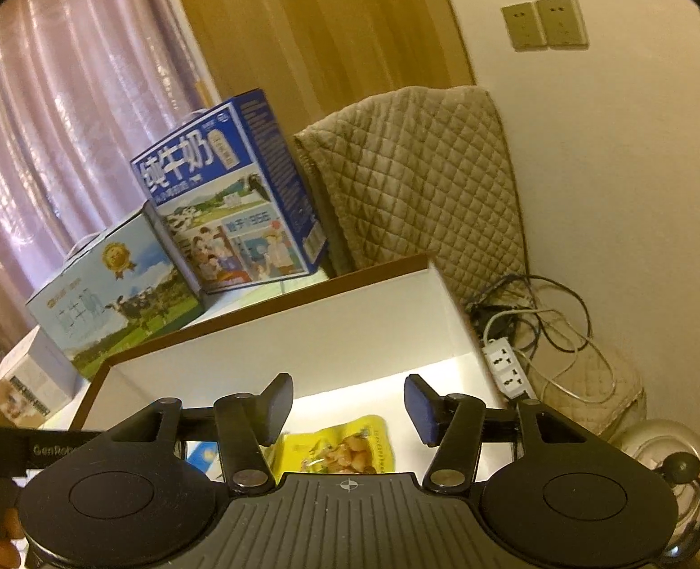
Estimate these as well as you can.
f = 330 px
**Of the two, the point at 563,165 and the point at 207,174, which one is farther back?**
I'd go with the point at 563,165.

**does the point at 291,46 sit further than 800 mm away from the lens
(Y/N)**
N

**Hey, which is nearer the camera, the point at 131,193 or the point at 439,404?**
The point at 439,404 sits closer.

